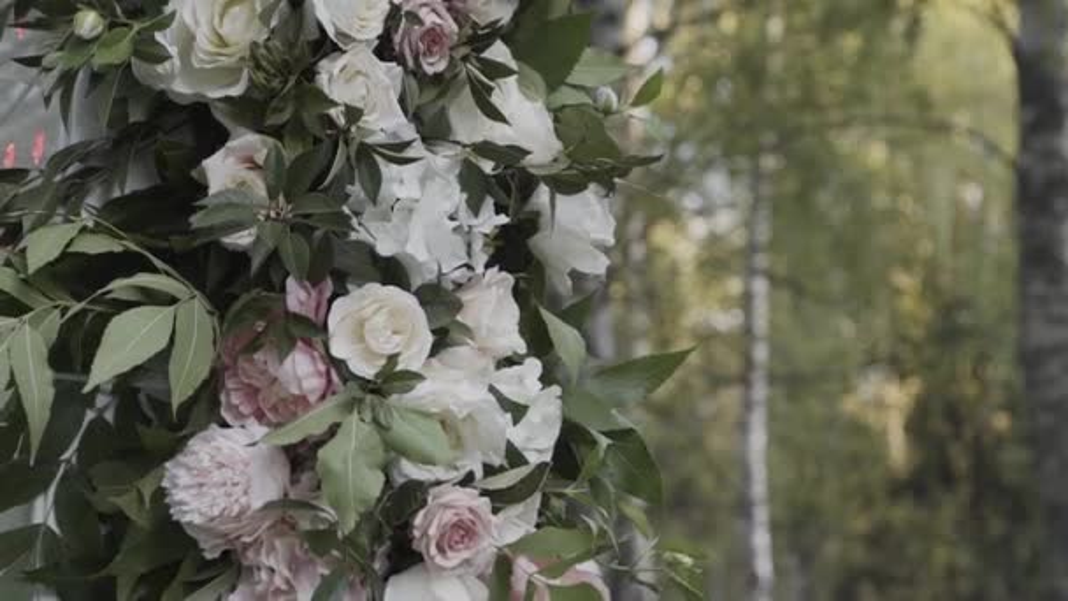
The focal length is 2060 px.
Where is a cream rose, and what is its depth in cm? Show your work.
Location: (378, 329)
Endpoints: (327, 324), (432, 336)
Span in pixels = sqrt((432 - 327)**2 + (336 - 324)**2) = 106 px
True span ~ 7.5 cm
Distance from the camera = focal length * true span / span in pixels = 2060 * 7.5 / 106 = 145.8 cm
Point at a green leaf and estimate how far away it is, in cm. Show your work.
Location: (32, 380)
Endpoints: (27, 324), (36, 454)
Span in pixels = sqrt((36 - 27)**2 + (454 - 324)**2) = 130 px
True span ~ 8.8 cm
Distance from the camera = focal length * true span / span in pixels = 2060 * 8.8 / 130 = 139.4 cm
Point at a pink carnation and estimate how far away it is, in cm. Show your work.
Location: (274, 383)
Endpoints: (223, 391), (336, 375)
Span in pixels = sqrt((336 - 223)**2 + (391 - 375)**2) = 114 px
True span ~ 8.0 cm
Distance from the camera = focal length * true span / span in pixels = 2060 * 8.0 / 114 = 144.6 cm
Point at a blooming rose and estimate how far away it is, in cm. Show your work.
Location: (457, 415)
Endpoints: (454, 477), (462, 347)
Span in pixels = sqrt((462 - 454)**2 + (477 - 347)**2) = 130 px
True span ~ 9.3 cm
Distance from the camera = focal length * true span / span in pixels = 2060 * 9.3 / 130 = 147.4 cm
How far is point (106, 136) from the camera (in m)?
1.525
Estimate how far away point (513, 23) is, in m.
1.615
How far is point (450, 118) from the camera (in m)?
1.554
